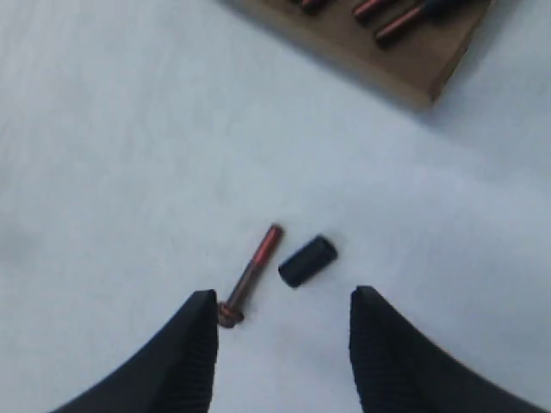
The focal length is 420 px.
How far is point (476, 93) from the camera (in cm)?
23.4
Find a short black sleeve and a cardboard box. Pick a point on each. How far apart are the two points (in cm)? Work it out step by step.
Short black sleeve: at (307, 261), depth ≈ 25.3 cm
Cardboard box: at (405, 64), depth ≈ 23.8 cm
Difference across the image ≈ 12.5 cm
Depth difference = 25.3 - 23.8 = 1.5 cm
Straight-line distance = √(difference across the image² + depth difference²) = √(12.5² + 1.5²) = 12.6 cm
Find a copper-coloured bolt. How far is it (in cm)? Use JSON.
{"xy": [251, 274], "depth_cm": 26.9}
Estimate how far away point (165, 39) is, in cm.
26.8
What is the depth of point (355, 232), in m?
0.260
